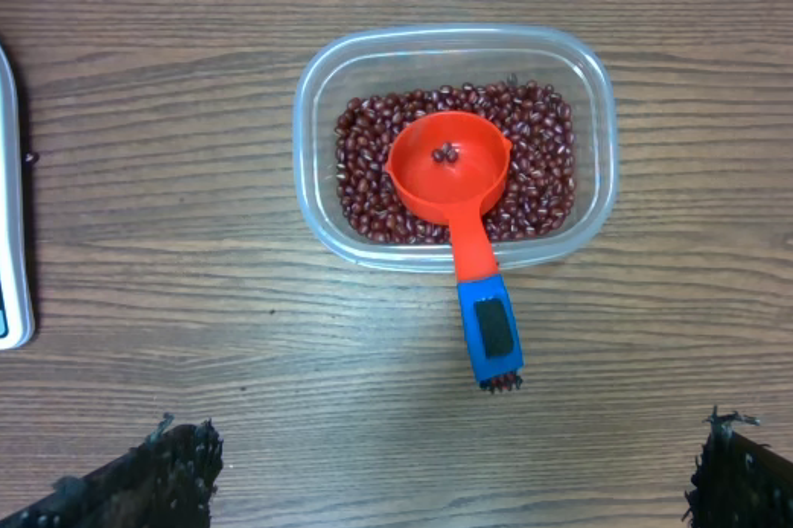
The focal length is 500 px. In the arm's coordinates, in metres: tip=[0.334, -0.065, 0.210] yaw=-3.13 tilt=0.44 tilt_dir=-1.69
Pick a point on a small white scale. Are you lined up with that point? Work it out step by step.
Small white scale: pixel (5, 298)
Going straight down, the gripper lands at: (443, 329)
Offset right in the image ≈ -0.255 m
Offset up in the image ≈ 0.019 m
Image right, in the arm's axes = (cos(yaw), sin(yaw)) = (cos(-3.13), sin(-3.13)) = (-1.000, -0.012)
Image up, in the arm's axes = (-sin(yaw), cos(yaw)) = (0.012, -1.000)
Move = offset right · image right + offset up · image up = -0.255 · (-1.000, -0.012) + 0.019 · (0.012, -1.000) = (0.255, -0.016) m
Goal = tip + move = (0.334, -0.065) + (0.255, -0.016) = (0.589, -0.081) m
Length of the move = √(0.255² + (-0.016)²) = 0.256 m
Lined up (within 0.02 m)? 0.256 ≥ 0.02, so no
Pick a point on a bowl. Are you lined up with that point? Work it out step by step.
Bowl: pixel (381, 61)
Going straight down, the gripper lands at: (443, 329)
Offset right in the image ≈ -0.033 m
Offset up in the image ≈ 0.142 m
Image right, in the arm's axes = (cos(yaw), sin(yaw)) = (cos(-3.13), sin(-3.13)) = (-1.000, -0.012)
Image up, in the arm's axes = (-sin(yaw), cos(yaw)) = (0.012, -1.000)
Move = offset right · image right + offset up · image up = -0.033 · (-1.000, -0.012) + 0.142 · (0.012, -1.000) = (0.035, -0.142) m
Goal = tip + move = (0.334, -0.065) + (0.035, -0.142) = (0.369, -0.207) m
Length of the move = √(0.035² + (-0.142)²) = 0.146 m
Lined up (within 0.02 m)? 0.146 ≥ 0.02, so no
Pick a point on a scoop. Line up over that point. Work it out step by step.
Scoop: pixel (448, 190)
Going straight down, the gripper lands at: (443, 329)
Offset right in the image ≈ 0.002 m
Offset up in the image ≈ 0.079 m
Image right, in the arm's axes = (cos(yaw), sin(yaw)) = (cos(-3.13), sin(-3.13)) = (-1.000, -0.012)
Image up, in the arm's axes = (-sin(yaw), cos(yaw)) = (0.012, -1.000)
Move = offset right · image right + offset up · image up = 0.002 · (-1.000, -0.012) + 0.079 · (0.012, -1.000) = (-0.001, -0.079) m
Goal = tip + move = (0.334, -0.065) + (-0.001, -0.079) = (0.333, -0.144) m
Length of the move = √((-0.001)² + (-0.079)²) = 0.079 m
Lined up before the move (within 0.02 m)? 0.079 ≥ 0.02, so no
